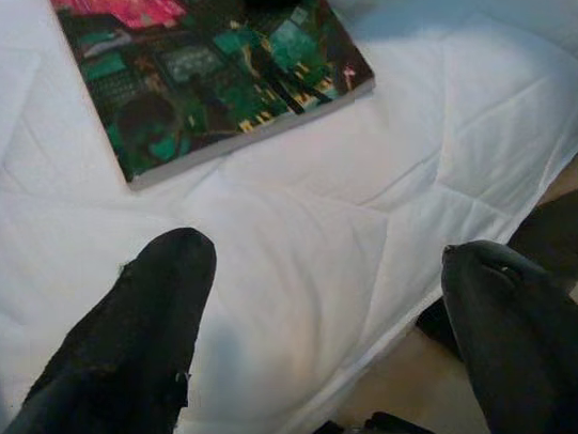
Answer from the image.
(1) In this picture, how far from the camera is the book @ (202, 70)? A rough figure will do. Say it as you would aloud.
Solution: nine inches
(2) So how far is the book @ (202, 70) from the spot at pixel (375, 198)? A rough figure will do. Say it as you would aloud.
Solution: four inches
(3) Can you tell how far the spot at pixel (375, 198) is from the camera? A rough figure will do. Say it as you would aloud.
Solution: nine inches
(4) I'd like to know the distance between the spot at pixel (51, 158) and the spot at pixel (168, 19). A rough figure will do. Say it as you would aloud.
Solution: four inches
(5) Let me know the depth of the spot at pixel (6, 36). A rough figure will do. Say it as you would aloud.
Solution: nine inches
